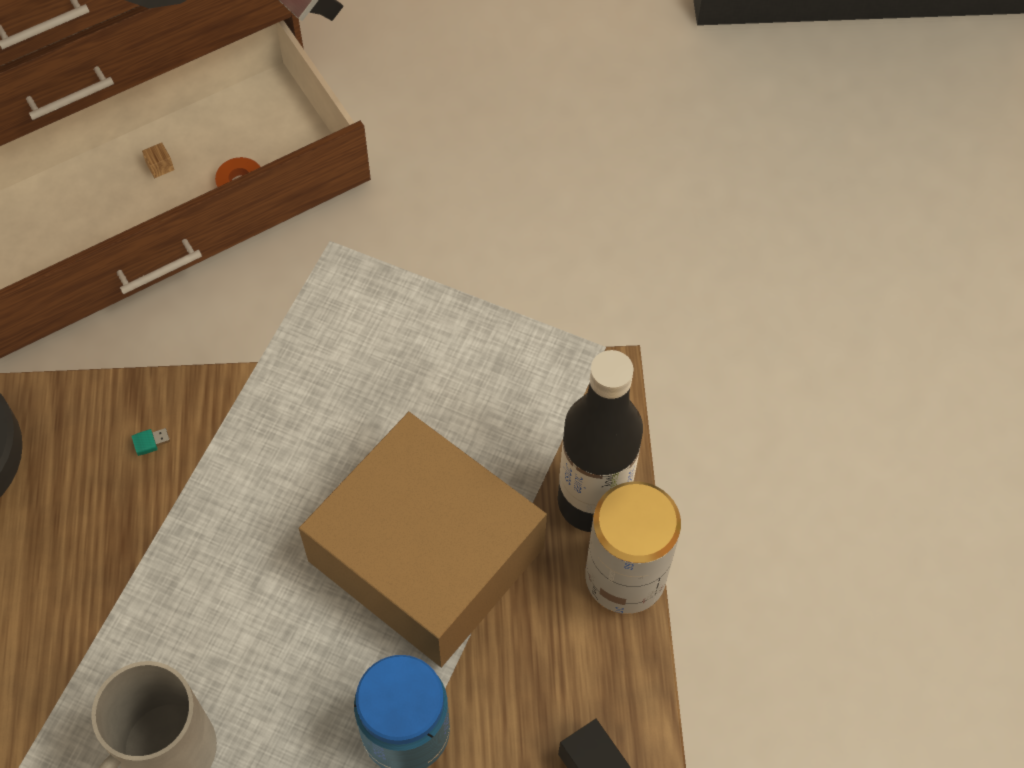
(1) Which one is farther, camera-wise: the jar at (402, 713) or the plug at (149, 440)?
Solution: plug
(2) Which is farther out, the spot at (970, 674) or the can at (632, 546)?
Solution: spot at (970, 674)
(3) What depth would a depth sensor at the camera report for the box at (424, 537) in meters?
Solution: 1.19
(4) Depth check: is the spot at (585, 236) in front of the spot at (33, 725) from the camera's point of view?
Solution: No
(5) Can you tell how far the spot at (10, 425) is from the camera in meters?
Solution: 1.28
